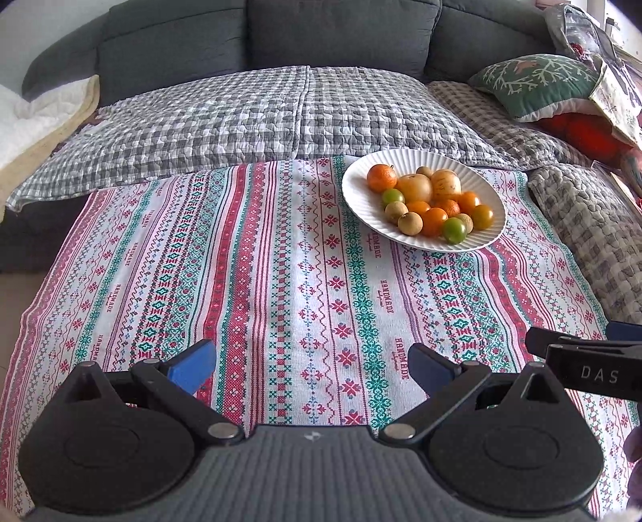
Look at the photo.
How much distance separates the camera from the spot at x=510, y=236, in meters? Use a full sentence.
The spot at x=510, y=236 lies at roughly 0.339 m from the camera.
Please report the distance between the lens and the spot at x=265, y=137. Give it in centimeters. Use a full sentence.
From where the picture was taken, the spot at x=265, y=137 is about 43.5 cm away.
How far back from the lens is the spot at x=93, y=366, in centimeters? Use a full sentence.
The distance between the lens and the spot at x=93, y=366 is 7.9 cm.
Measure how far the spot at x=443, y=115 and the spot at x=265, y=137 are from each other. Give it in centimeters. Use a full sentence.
The estimated distance from the spot at x=265, y=137 to the spot at x=443, y=115 is 34.9 cm.
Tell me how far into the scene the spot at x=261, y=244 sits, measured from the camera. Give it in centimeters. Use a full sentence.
The range from the camera to the spot at x=261, y=244 is 33.6 cm.
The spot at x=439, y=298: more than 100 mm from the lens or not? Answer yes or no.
Yes.
